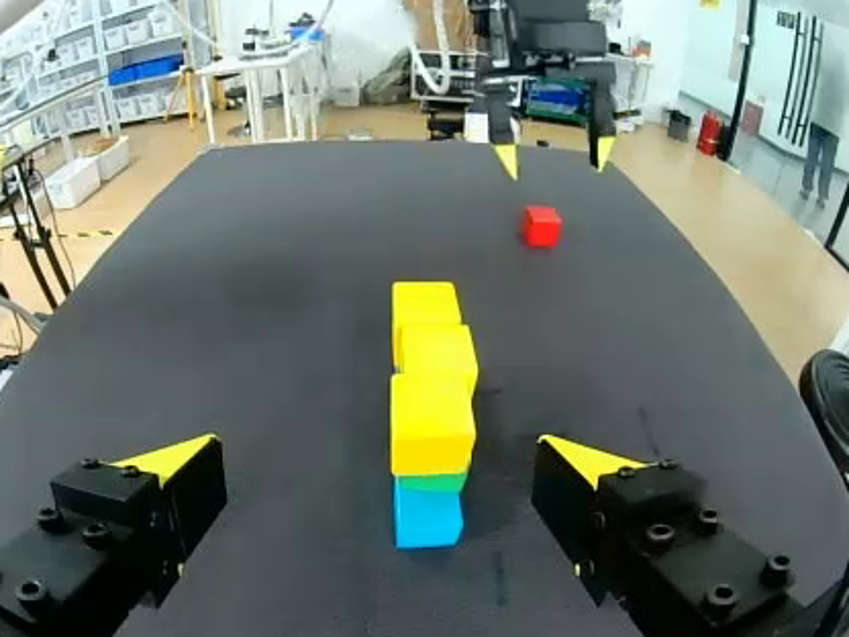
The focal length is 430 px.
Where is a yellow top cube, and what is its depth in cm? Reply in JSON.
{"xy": [433, 348], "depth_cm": 18.1}
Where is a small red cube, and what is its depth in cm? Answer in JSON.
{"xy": [541, 225], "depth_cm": 40.3}
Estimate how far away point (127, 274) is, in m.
0.372
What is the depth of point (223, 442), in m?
0.235
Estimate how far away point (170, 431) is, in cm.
23.8
